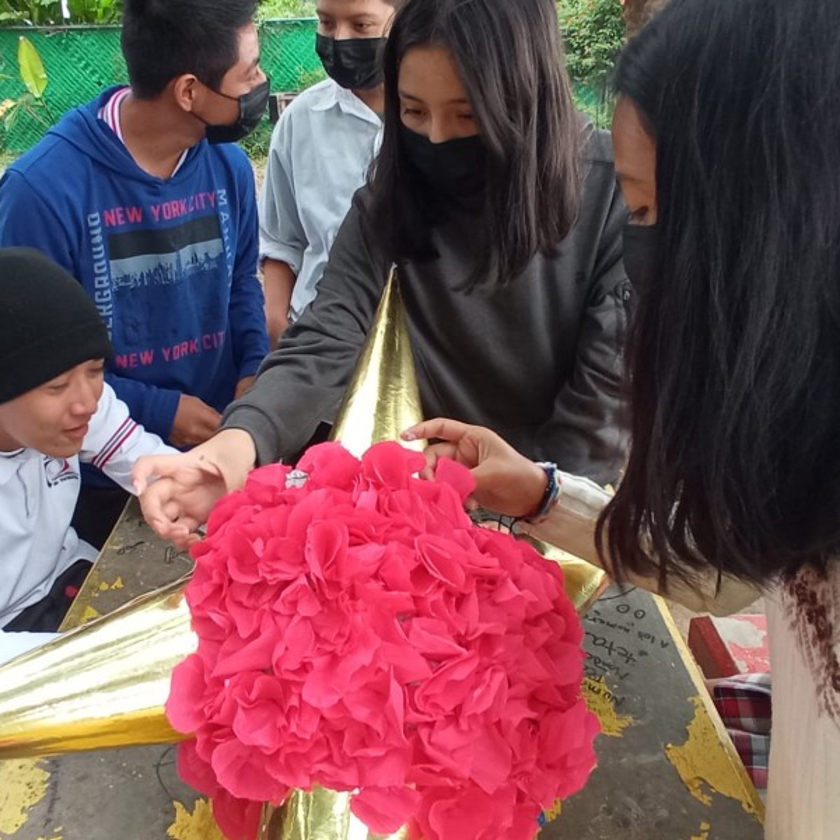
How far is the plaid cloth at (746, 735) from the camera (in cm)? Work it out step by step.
Endpoints: (764, 673), (764, 794)
Real size: about 20.3 cm
Size in the image = 794 - 673 = 121 px
Focal length: about 820 px
Distance from the camera = focal length * real size / size in the image = 820 * 20.3 / 121 = 137.6 cm
